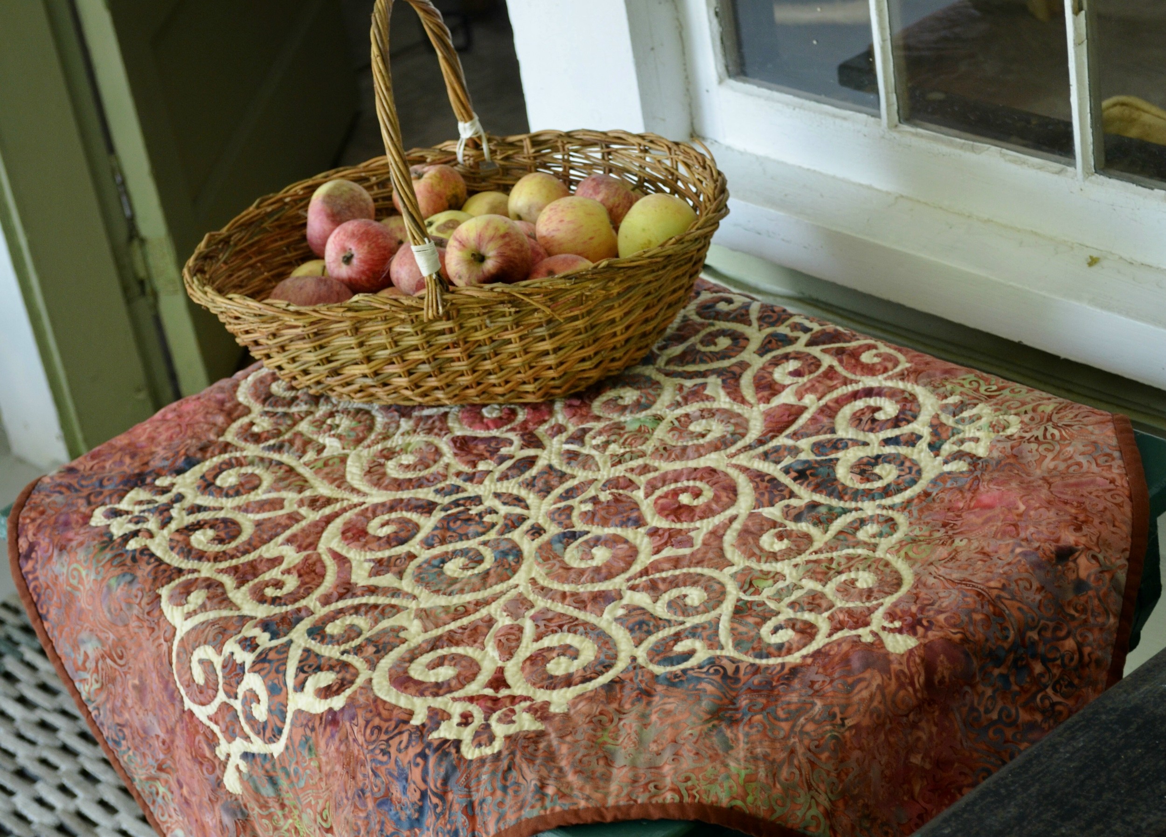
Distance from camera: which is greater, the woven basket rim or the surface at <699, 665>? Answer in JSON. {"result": "woven basket rim"}
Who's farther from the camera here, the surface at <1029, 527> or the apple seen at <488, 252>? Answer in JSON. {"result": "apple seen at <488, 252>"}
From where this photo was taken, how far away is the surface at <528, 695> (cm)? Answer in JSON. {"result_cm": 111.3}
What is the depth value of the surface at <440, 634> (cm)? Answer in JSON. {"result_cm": 117.5}
